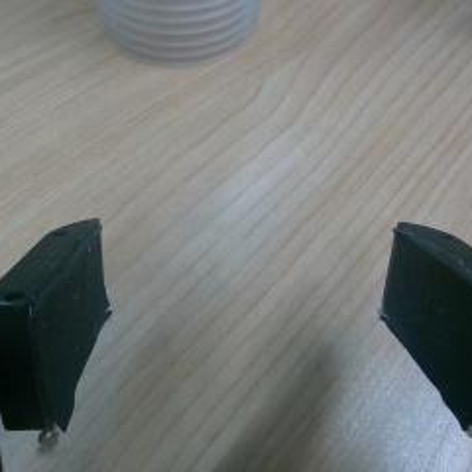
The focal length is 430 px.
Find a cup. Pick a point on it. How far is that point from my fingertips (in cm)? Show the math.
Where the fingertips would meet: pixel (245, 260), depth ≈ 11.2 cm
Cup: pixel (174, 32), depth ≈ 15.7 cm
Ahead = object depth − fingertip depth = 15.7 − 11.2 = 4.5 cm
Right of the fingertips ≈ -2.2 cm
Down from the fingertips ≈ -8.2 cm
Straight-line distance = √(ahead² + right² + down²) = √(4.5² + (-2.2)² + (-8.2)²) = 9.6 cm
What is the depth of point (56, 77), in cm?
17.2
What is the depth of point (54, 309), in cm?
7.1
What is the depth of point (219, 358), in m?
0.114
